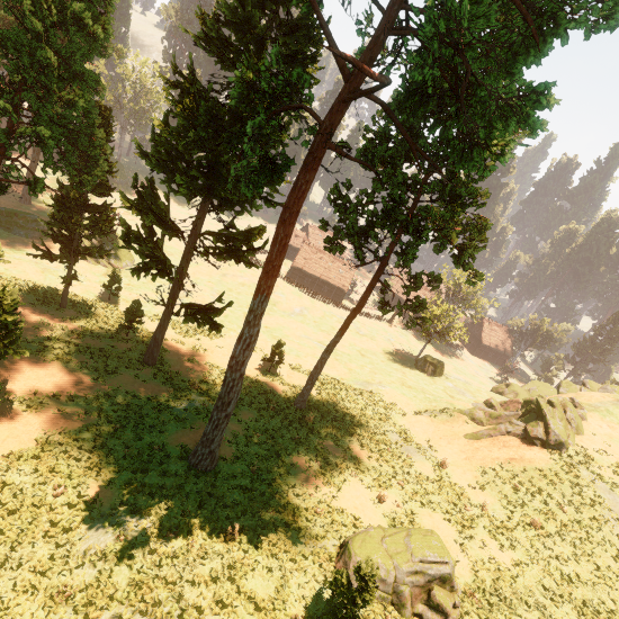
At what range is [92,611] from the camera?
455 inches

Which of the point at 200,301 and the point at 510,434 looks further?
the point at 200,301

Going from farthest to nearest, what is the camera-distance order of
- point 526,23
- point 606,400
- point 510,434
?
point 606,400
point 510,434
point 526,23

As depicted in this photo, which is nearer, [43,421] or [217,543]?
[217,543]

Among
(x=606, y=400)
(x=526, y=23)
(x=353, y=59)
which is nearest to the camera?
(x=353, y=59)

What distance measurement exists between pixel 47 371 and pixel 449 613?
25.1m

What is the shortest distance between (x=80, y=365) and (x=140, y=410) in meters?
5.65

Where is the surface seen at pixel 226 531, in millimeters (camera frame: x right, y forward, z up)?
(-3708, 15805, -9888)

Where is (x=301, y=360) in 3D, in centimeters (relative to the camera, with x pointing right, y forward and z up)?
(-106, 4104, -588)

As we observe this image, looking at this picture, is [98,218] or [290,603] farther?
[98,218]

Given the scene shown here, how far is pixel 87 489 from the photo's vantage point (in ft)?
52.0

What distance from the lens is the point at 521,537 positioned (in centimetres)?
2179

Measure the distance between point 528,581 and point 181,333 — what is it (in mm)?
31576

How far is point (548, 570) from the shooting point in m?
19.9

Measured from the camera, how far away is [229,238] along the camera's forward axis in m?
26.6

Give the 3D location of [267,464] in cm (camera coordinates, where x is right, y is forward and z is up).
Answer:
(-268, 2227, -965)

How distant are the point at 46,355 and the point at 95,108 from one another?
15617 mm

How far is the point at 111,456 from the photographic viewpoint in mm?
18223

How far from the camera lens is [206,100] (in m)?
20.0

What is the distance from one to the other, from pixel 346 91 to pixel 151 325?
92.4ft

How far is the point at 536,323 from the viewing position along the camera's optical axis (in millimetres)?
80594

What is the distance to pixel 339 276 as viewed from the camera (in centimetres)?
7419

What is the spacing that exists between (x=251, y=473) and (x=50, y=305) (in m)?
22.4
